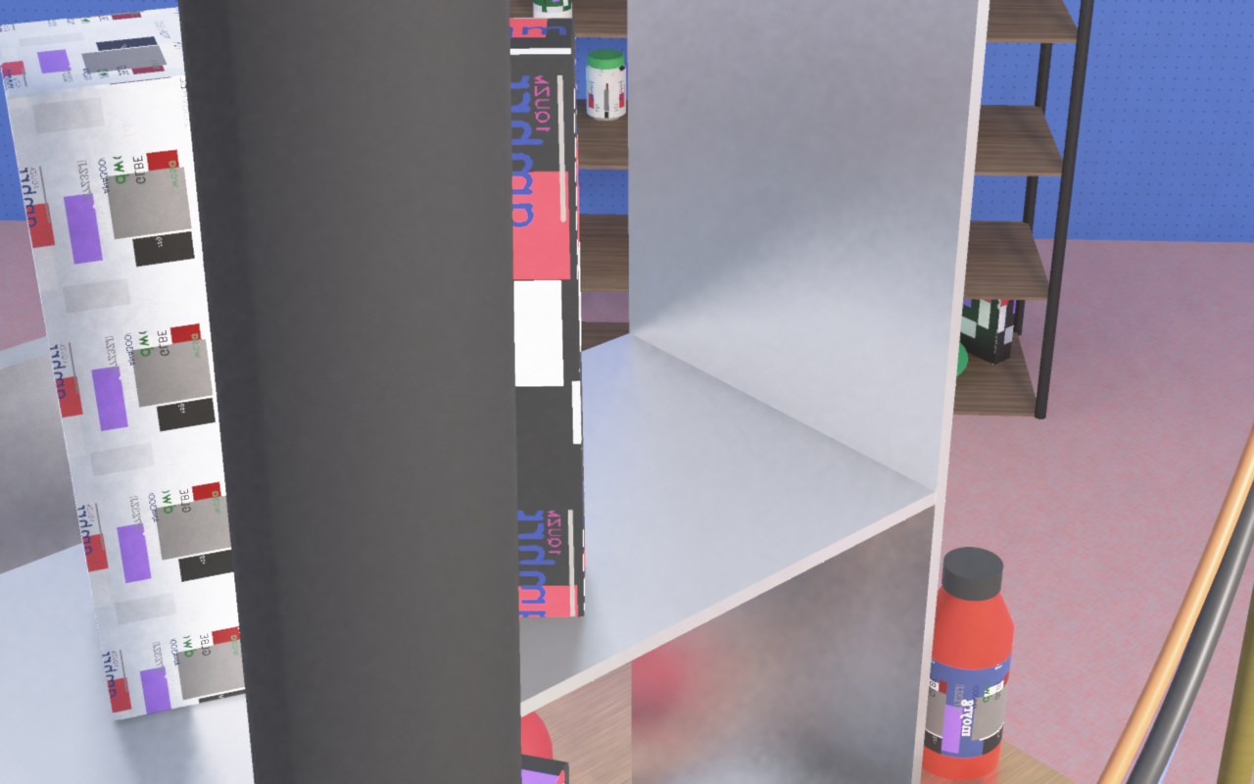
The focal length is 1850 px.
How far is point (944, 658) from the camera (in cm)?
93.8
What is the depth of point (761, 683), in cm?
82.7
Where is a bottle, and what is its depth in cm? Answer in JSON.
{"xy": [968, 667], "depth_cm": 93.6}
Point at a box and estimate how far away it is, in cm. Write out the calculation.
Location: (129, 344)
Endpoints: (87, 17), (155, 711)
Apparent span = √((155 - 87)² + (711 - 17)²) = 697 px
Actual span ≈ 21.4 cm
Depth = focal length · actual span / apparent span = 1850 · 21.4 / 697 = 56.8 cm
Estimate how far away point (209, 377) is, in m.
0.539
